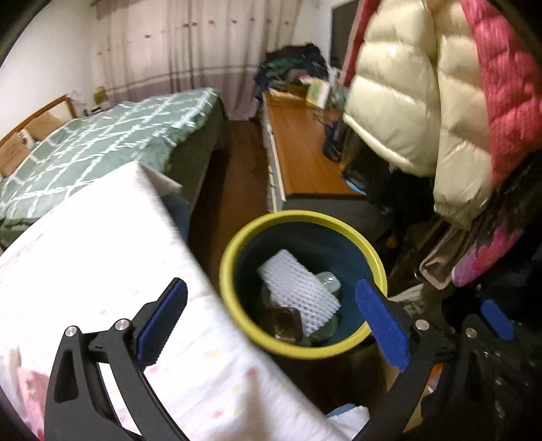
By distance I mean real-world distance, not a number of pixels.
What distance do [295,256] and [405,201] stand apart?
10.72 inches

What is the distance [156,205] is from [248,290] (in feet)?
0.652

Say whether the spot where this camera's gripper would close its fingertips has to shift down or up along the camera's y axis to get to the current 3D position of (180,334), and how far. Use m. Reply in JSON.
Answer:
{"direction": "down", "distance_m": 0.069}

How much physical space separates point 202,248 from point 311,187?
829 millimetres

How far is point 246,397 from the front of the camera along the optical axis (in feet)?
0.424

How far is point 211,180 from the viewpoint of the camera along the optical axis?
1.687 metres

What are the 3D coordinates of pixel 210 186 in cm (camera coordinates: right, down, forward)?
(-47.6, -30.1, 163.0)

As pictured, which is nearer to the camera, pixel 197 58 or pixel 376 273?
pixel 376 273

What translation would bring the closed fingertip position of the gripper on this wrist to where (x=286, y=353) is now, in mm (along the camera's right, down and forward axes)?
(20, 107, 67)

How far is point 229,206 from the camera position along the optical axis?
1482 millimetres

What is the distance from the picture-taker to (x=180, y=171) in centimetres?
91.6

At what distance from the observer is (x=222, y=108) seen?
1.822 metres

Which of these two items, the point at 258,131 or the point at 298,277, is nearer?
the point at 298,277

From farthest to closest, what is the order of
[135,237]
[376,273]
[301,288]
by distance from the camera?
1. [301,288]
2. [376,273]
3. [135,237]

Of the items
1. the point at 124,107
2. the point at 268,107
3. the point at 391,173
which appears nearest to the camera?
the point at 391,173

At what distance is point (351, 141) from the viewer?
586 millimetres

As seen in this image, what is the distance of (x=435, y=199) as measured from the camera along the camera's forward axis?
0.247m

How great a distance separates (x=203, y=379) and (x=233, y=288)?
0.131 meters

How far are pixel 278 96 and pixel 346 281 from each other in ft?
5.328

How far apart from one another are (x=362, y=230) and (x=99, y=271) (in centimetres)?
77.0

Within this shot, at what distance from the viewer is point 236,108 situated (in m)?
2.470

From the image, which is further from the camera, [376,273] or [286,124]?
[286,124]

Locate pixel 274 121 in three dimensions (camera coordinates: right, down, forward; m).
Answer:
(0.033, -0.556, 1.041)

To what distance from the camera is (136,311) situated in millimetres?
172

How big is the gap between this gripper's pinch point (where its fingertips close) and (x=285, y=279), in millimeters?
213

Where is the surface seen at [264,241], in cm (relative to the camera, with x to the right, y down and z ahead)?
(-0.7, 2.9, 34.9)

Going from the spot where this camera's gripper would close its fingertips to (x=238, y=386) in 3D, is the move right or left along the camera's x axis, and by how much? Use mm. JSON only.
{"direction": "left", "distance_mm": 25}
